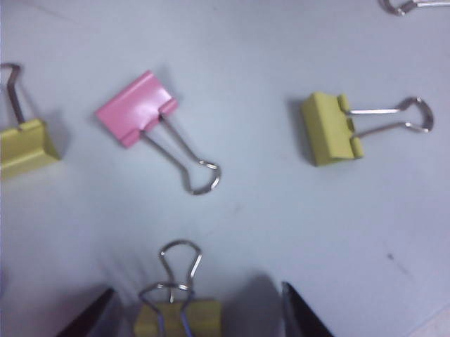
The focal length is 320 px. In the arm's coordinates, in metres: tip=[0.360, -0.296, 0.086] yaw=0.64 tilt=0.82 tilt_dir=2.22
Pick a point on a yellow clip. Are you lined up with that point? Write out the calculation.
Yellow clip: pixel (177, 316)
Where the gripper would land if lowered vertically: (201, 295)
Error right in the image ≈ -0.007 m
Error up in the image ≈ -0.006 m
Image right, in the arm's axes = (cos(yaw), sin(yaw)) = (cos(0.64), sin(0.64)) = (0.802, 0.597)
Image up, in the arm's axes = (-sin(yaw), cos(yaw)) = (-0.597, 0.802)
Move = error right * image right + error up * image up = -0.007 * (0.802, 0.597) + (-0.006) * (-0.597, 0.802) = (-0.002, -0.009) m
Goal = tip + move = (0.360, -0.296) + (-0.002, -0.009) = (0.358, -0.305) m
Length of the move = sqrt((-0.002)^2 + (-0.009)^2) = 0.009 m
Lined up (within 0.02 m)? 0.009 < 0.02, so yes
